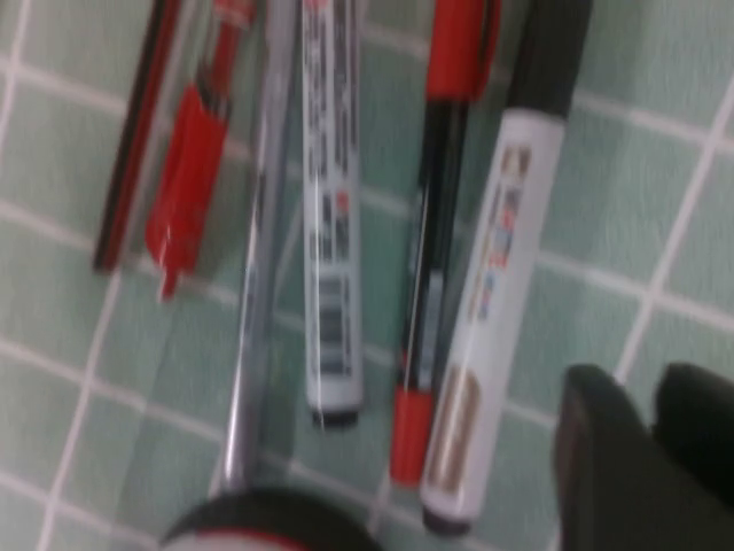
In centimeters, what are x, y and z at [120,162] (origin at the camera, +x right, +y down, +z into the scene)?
(-6.9, -3.5, 20.2)

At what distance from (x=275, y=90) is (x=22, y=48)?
8.2 centimetres

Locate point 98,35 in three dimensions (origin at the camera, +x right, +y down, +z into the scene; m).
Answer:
(-0.076, -0.073, 0.204)

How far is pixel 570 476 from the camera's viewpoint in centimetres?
10.2

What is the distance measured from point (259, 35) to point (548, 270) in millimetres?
104

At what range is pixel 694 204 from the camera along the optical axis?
183 millimetres

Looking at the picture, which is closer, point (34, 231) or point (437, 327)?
point (437, 327)

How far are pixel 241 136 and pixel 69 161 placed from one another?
55mm

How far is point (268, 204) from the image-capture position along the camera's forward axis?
0.627 ft

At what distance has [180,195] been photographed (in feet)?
0.633

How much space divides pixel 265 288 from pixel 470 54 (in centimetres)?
8.3

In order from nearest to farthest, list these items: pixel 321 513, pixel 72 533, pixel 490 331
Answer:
pixel 490 331 < pixel 321 513 < pixel 72 533

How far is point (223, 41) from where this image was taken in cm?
19.4

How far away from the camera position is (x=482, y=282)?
0.175 meters

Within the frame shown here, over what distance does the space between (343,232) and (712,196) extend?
96 millimetres

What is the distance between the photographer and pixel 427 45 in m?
0.191

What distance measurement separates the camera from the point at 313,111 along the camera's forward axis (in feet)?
0.592

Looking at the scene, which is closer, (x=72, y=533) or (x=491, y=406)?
(x=491, y=406)

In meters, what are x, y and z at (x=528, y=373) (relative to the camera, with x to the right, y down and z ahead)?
(0.048, 0.025, 0.194)

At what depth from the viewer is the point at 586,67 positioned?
186mm

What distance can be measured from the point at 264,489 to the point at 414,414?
0.170 feet

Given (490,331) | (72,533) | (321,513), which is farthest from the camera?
(72,533)
